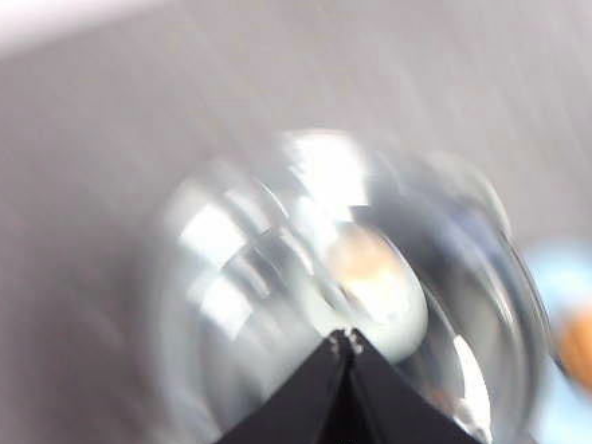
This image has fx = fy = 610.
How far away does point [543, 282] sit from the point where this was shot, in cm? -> about 54.3 cm
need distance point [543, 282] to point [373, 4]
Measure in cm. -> about 39.6 cm
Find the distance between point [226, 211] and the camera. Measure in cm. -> about 40.8 cm
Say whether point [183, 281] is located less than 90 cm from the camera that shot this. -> yep
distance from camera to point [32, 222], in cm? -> about 56.2 cm
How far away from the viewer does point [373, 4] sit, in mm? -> about 737 mm
